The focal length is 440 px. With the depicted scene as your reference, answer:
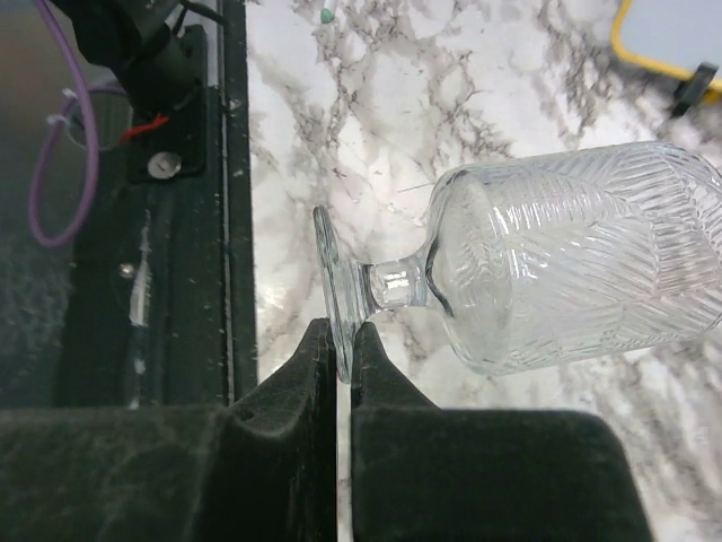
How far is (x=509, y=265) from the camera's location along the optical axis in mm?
111

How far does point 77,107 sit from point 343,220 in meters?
0.30

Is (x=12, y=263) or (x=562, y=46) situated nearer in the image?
(x=12, y=263)

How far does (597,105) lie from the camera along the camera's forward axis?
0.39 meters

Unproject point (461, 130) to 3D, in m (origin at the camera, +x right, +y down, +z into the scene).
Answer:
(0.086, -0.126, 0.387)

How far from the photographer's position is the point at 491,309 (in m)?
0.12

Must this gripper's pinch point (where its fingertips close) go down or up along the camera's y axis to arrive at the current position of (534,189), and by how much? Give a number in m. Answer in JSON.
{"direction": "up", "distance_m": 0.043}

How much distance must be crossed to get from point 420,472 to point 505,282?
88mm

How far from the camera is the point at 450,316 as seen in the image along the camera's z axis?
134mm

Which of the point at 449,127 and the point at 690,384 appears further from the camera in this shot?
the point at 449,127

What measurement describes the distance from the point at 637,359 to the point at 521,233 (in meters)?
0.24

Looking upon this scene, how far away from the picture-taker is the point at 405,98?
0.41 m

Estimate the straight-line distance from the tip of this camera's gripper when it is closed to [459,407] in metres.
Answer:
0.17

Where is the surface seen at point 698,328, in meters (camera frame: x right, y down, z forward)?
(0.097, 0.016, 0.127)

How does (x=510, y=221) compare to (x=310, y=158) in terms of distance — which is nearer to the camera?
(x=510, y=221)

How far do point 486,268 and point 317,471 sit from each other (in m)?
0.07

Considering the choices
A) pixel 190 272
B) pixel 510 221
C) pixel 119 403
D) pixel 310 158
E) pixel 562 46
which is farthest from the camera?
pixel 562 46

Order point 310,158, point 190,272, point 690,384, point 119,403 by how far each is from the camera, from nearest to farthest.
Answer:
point 690,384, point 119,403, point 190,272, point 310,158

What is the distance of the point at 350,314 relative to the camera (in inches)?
5.22

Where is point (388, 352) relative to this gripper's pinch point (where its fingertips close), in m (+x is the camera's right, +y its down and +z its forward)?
(0.023, 0.035, 0.160)

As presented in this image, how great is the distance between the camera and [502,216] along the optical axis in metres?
0.12

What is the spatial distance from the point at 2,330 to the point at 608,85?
1.803 ft

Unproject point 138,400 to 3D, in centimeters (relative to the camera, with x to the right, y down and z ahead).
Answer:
(-15.9, 8.8, 30.8)

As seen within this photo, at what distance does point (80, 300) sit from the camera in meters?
0.34

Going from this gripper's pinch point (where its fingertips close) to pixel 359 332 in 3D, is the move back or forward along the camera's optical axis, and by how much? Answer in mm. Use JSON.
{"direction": "back", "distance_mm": 20}

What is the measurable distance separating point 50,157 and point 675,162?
0.49 metres

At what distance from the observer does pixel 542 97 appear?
395 millimetres
